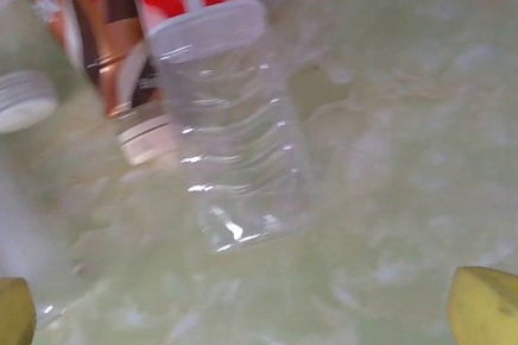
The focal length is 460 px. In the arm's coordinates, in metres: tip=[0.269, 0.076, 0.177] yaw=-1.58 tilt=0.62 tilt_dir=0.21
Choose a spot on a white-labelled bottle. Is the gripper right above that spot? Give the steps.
White-labelled bottle: pixel (232, 54)
Going straight down, the gripper lands at: (283, 231)
Error right in the image ≈ -0.019 m
Error up in the image ≈ 0.086 m
Image right, in the arm's axes = (cos(yaw), sin(yaw)) = (cos(-1.58), sin(-1.58)) = (-0.009, -1.000)
Image up, in the arm's axes = (-sin(yaw), cos(yaw)) = (1.000, -0.009)
Move = error right × image right + error up × image up = -0.019 × (-0.009, -1.000) + 0.086 × (1.000, -0.009) = (0.086, 0.018) m
Goal = tip + move = (0.269, 0.076) + (0.086, 0.018) = (0.355, 0.094) m
Length of the move = √(0.086² + 0.018²) = 0.088 m
Lined up (within 0.02 m)? 0.088 ≥ 0.02, so no
